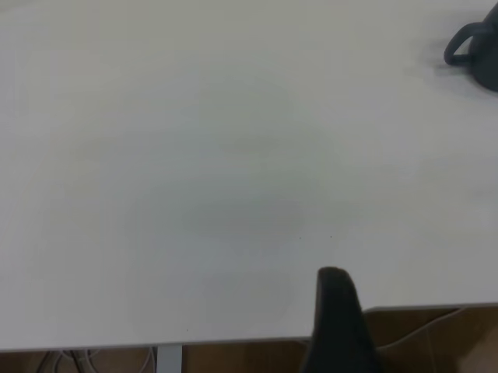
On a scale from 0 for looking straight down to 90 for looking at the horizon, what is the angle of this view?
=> 27°.
